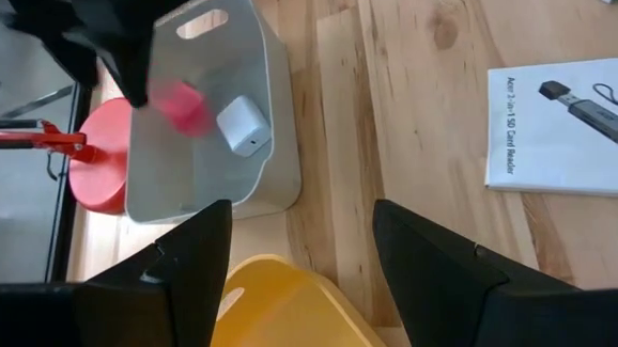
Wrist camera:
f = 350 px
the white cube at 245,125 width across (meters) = 0.042
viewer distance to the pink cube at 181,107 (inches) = 15.1
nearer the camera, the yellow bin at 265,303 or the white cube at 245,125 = yellow bin
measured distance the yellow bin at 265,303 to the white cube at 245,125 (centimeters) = 15.7
